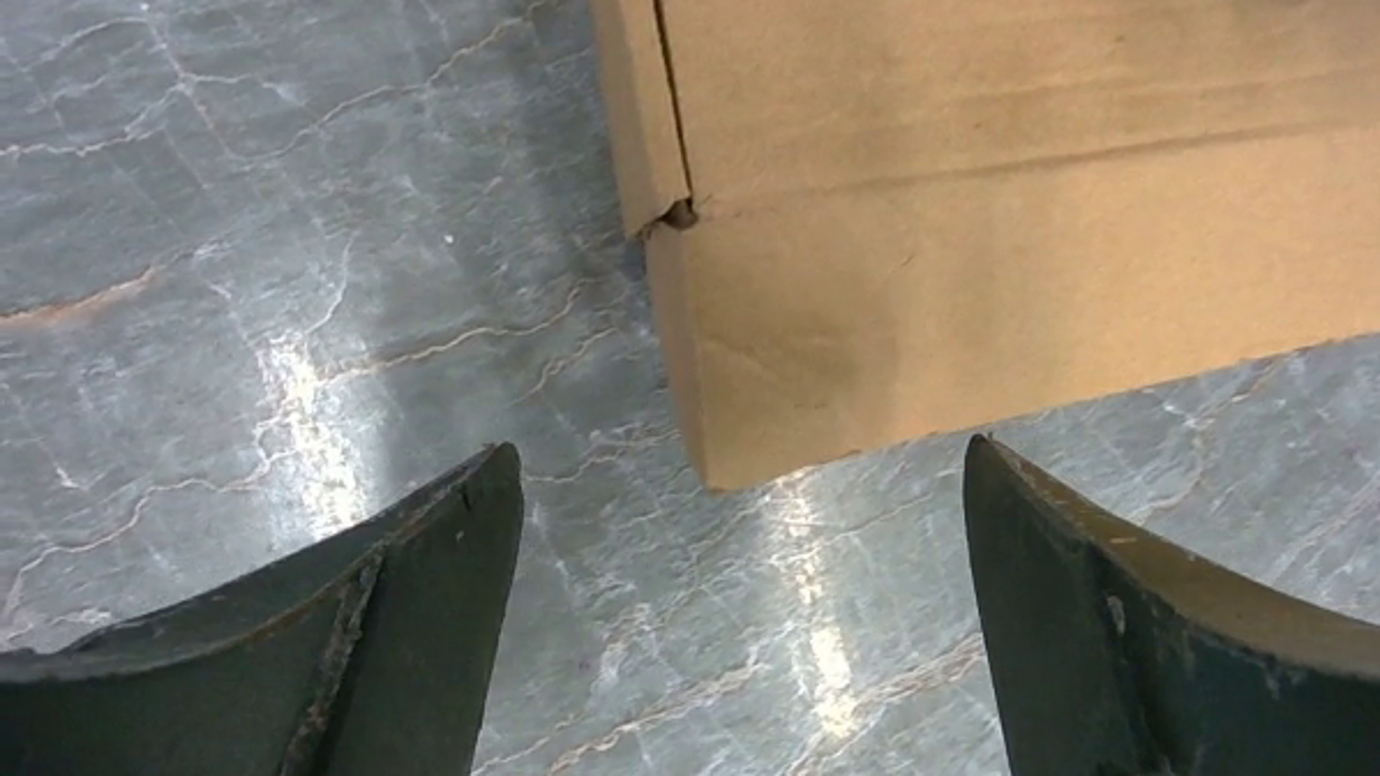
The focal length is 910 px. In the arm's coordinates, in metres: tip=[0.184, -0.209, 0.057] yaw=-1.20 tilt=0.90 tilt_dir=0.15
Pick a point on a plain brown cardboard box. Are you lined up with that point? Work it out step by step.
Plain brown cardboard box: at (1039, 107)
Going straight down, the gripper lands at: (721, 463)
Gap right in the image ≈ 0.054 m
Gap up in the image ≈ 0.063 m
Image right, in the arm's axes = (cos(yaw), sin(yaw)) = (cos(-1.20), sin(-1.20)) = (0.362, -0.932)
Image up, in the arm's axes = (-sin(yaw), cos(yaw)) = (0.932, 0.362)
Move = gap right × image right + gap up × image up = 0.054 × (0.362, -0.932) + 0.063 × (0.932, 0.362) = (0.078, -0.028) m
Target = tip + move = (0.184, -0.209) + (0.078, -0.028) = (0.262, -0.237) m
Distance to move = √(0.078² + (-0.028)²) = 0.083 m
Lined up (within 0.02 m)? 0.083 ≥ 0.02, so no
